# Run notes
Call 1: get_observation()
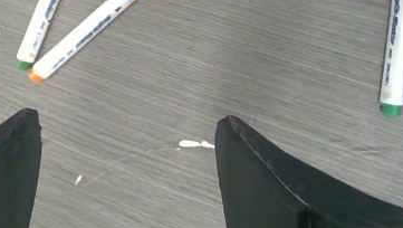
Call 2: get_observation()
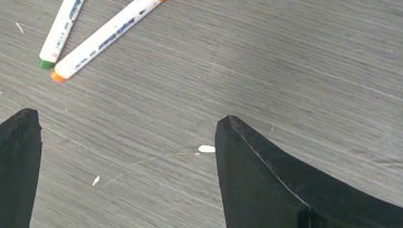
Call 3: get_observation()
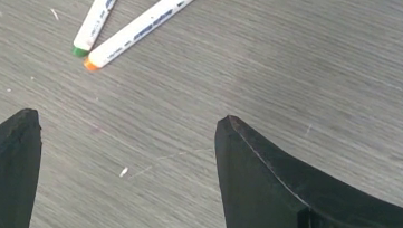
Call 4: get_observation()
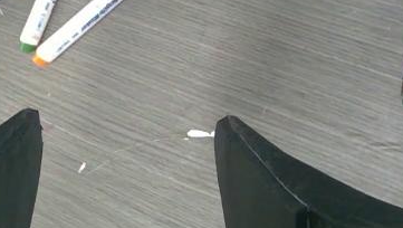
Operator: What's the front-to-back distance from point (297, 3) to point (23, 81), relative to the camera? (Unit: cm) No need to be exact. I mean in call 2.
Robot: Point (23, 81) is farther by 5 cm.
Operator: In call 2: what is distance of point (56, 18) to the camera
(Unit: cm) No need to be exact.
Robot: I'd estimate 33 cm.
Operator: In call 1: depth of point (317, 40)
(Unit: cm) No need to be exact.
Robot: About 29 cm from the camera.
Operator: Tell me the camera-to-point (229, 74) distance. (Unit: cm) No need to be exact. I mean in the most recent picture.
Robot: 29 cm, roughly.
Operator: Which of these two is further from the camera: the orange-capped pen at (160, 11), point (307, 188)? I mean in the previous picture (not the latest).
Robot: I'd go with the orange-capped pen at (160, 11).
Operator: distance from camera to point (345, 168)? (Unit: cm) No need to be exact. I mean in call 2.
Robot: About 30 cm.
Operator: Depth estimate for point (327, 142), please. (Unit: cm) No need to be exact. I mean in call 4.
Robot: Somewhere near 29 cm.
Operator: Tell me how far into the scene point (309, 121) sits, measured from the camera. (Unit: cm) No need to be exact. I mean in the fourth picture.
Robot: Depth: 29 cm.
